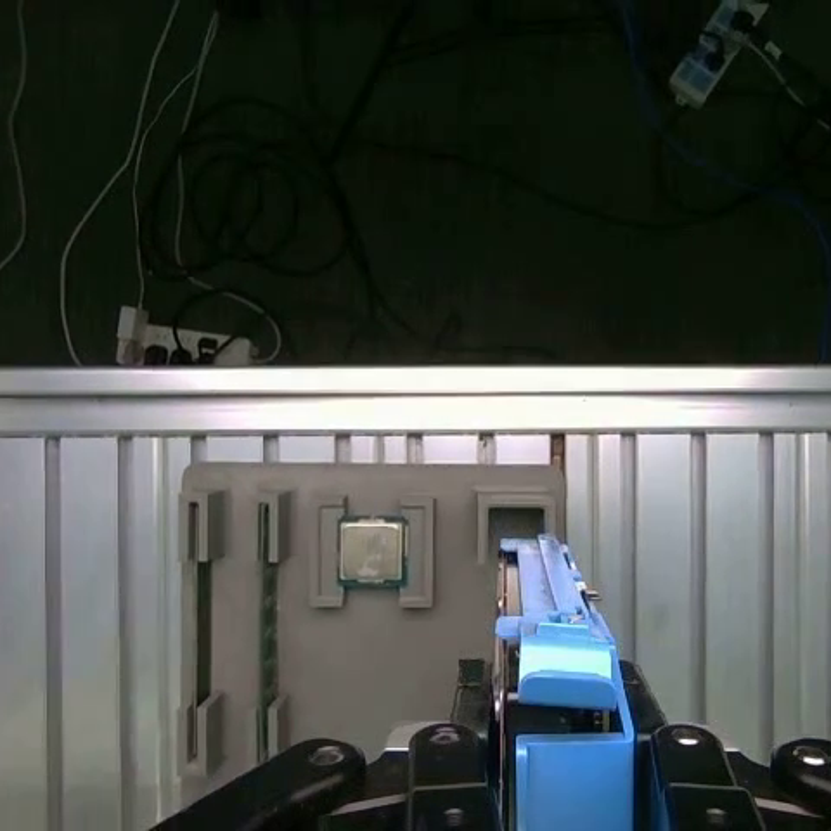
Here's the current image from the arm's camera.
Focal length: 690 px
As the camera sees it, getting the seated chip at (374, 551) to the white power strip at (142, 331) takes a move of 0.564 m to the left, 0.227 m up and 0.811 m forward.
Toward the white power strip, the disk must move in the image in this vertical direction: up.
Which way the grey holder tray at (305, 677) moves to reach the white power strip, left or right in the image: left.
